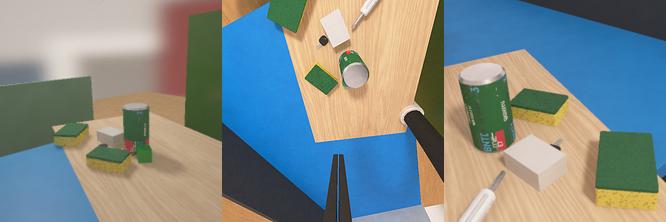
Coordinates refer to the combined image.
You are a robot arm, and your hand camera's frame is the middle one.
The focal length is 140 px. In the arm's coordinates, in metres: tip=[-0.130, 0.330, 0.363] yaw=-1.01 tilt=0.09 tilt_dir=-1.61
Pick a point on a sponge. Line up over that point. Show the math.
Sponge: pixel (321, 78)
Where the gripper would land: (329, 50)
Error right in the picture ≈ -0.029 m
Error up in the picture ≈ -0.075 m
Picture right, in the arm's axes = (cos(yaw), sin(yaw)) = (cos(-1.01), sin(-1.01)) = (0.532, -0.847)
Picture up, in the arm's axes = (-sin(yaw), cos(yaw)) = (0.847, 0.532)
Move = error right × picture right + error up × picture up = -0.029 × (0.532, -0.847) + (-0.075) × (0.847, 0.532) = (-0.079, -0.015) m
Target = tip + move = (-0.130, 0.330) + (-0.079, -0.015) = (-0.209, 0.315) m
Length of the move = √((-0.079)² + (-0.015)²) = 0.080 m
Lined up already (within 0.02 m)? 0.080 ≥ 0.02, so no
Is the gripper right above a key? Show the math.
Key: pixel (322, 41)
Where the gripper would land: (329, 50)
Error right in the picture ≈ -0.020 m
Error up in the picture ≈ 0.024 m
Picture right, in the arm's axes = (cos(yaw), sin(yaw)) = (cos(-1.01), sin(-1.01)) = (0.532, -0.847)
Picture up, in the arm's axes = (-sin(yaw), cos(yaw)) = (0.847, 0.532)
Move = error right × picture right + error up × picture up = -0.020 × (0.532, -0.847) + 0.024 × (0.847, 0.532) = (0.010, 0.030) m
Target = tip + move = (-0.130, 0.330) + (0.010, 0.030) = (-0.120, 0.360) m
Length of the move = √(0.010² + 0.030²) = 0.032 m
Lined up (within 0.02 m)? 0.032 ≥ 0.02, so no
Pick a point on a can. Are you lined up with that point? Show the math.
Can: pixel (353, 70)
Where the gripper would land: (329, 50)
Error right in the picture ≈ 0.051 m
Error up in the picture ≈ -0.016 m
Picture right, in the arm's axes = (cos(yaw), sin(yaw)) = (cos(-1.01), sin(-1.01)) = (0.532, -0.847)
Picture up, in the arm's axes = (-sin(yaw), cos(yaw)) = (0.847, 0.532)
Move = error right × picture right + error up × picture up = 0.051 × (0.532, -0.847) + (-0.016) × (0.847, 0.532) = (0.014, -0.052) m
Target = tip + move = (-0.130, 0.330) + (0.014, -0.052) = (-0.116, 0.278) m
Length of the move = √(0.014² + (-0.052)²) = 0.054 m
Lined up (within 0.02 m)? 0.054 ≥ 0.02, so no
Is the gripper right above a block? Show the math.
Block: pixel (335, 27)
Where the gripper would land: (329, 50)
Error right in the picture ≈ 0.015 m
Error up in the picture ≈ 0.060 m
Picture right, in the arm's axes = (cos(yaw), sin(yaw)) = (cos(-1.01), sin(-1.01)) = (0.532, -0.847)
Picture up, in the arm's axes = (-sin(yaw), cos(yaw)) = (0.847, 0.532)
Move = error right × picture right + error up × picture up = 0.015 × (0.532, -0.847) + 0.060 × (0.847, 0.532) = (0.059, 0.019) m
Target = tip + move = (-0.130, 0.330) + (0.059, 0.019) = (-0.071, 0.349) m
Length of the move = √(0.059² + 0.019²) = 0.062 m
Lined up (within 0.02 m)? 0.062 ≥ 0.02, so no
